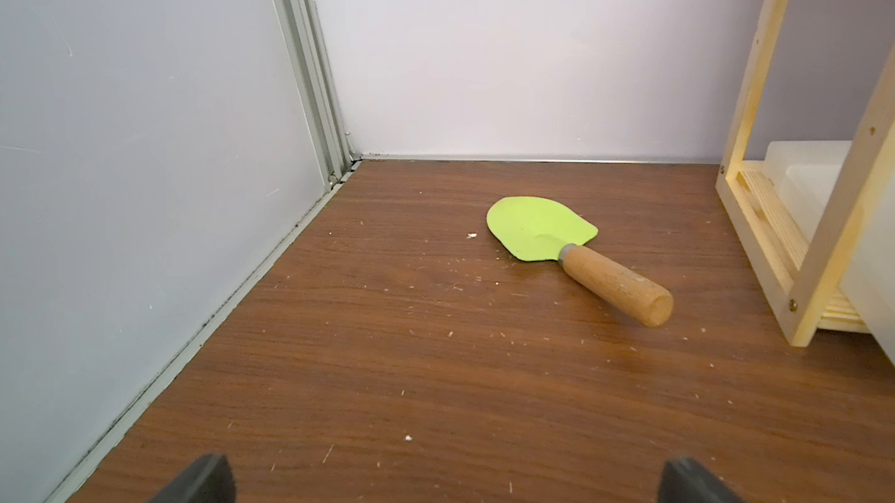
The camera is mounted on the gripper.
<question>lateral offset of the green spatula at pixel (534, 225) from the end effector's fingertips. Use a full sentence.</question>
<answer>The left/right gap between the gripper fingers and the green spatula at pixel (534, 225) measures 7.1 centimeters to the right.</answer>
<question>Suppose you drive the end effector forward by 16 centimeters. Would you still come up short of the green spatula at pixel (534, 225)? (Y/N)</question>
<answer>Y.</answer>
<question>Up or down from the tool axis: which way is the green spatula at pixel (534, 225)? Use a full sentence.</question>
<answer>In the end effector's frame, pointing straight at the green spatula at pixel (534, 225) requires the gripper to move down.</answer>
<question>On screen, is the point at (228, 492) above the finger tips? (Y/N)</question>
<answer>N.</answer>
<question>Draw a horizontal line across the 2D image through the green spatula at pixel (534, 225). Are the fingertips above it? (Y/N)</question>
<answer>N.</answer>
